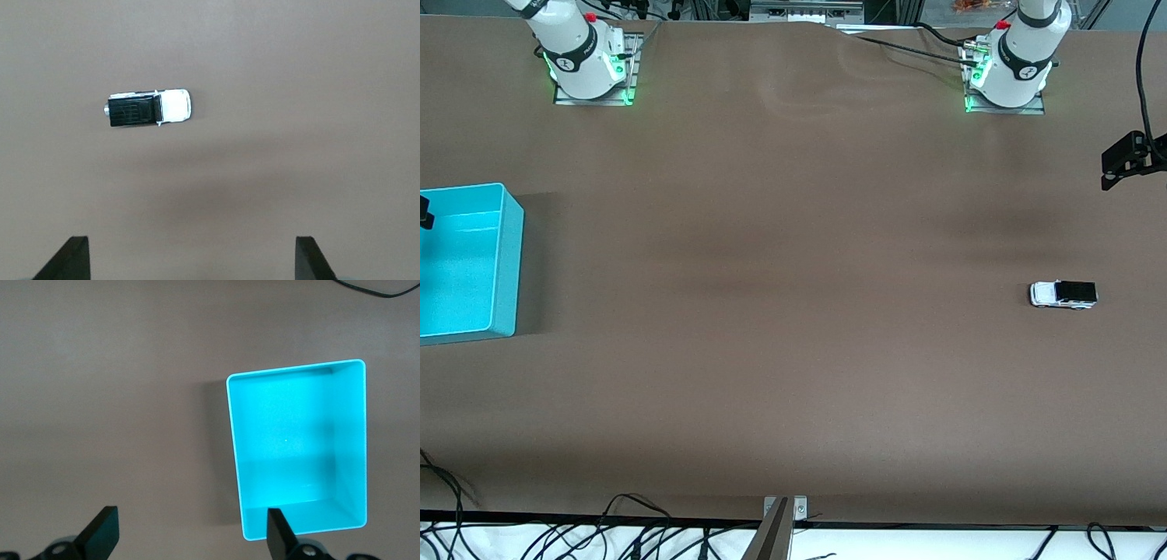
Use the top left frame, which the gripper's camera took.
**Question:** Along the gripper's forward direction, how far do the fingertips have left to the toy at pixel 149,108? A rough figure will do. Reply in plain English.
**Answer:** The along-axis distance from the fingertips to the toy at pixel 149,108 works out to 0.38 m.

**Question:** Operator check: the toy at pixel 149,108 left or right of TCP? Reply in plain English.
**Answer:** From the hand's current position, the toy at pixel 149,108 is to the left.

